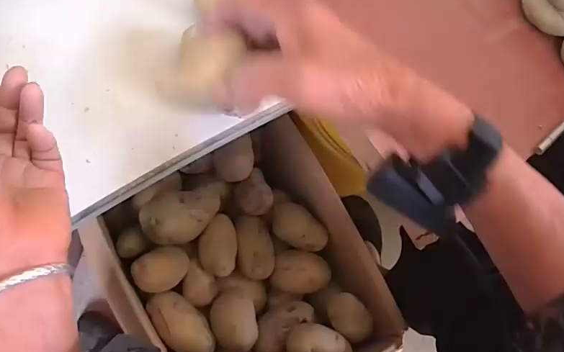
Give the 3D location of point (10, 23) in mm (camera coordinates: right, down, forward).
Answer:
(-280, -168, 380)

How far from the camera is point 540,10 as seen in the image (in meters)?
0.546

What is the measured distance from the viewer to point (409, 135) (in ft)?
0.820

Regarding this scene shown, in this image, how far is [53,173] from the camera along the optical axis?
0.837ft

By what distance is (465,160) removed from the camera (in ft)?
0.790

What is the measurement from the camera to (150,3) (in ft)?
1.362

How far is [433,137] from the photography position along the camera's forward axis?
243mm

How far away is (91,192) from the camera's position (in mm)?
343

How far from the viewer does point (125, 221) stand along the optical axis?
566mm

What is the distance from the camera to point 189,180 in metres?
0.609

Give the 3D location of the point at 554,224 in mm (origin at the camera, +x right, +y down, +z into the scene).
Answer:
(167, 25, 232)

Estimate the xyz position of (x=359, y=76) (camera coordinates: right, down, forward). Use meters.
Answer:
(0.042, -0.055, 0.237)
